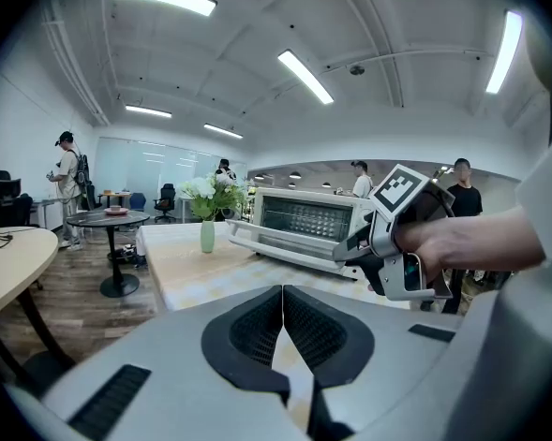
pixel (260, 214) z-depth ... 1.8 ft.
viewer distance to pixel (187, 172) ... 16.5 ft.
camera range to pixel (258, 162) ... 20.8 ft.
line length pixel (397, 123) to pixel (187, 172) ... 23.9 ft.
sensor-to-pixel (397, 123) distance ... 8.6 ft.
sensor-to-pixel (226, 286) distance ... 1.2 ft.
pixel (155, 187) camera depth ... 14.2 ft.
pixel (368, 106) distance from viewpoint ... 9.7 ft.
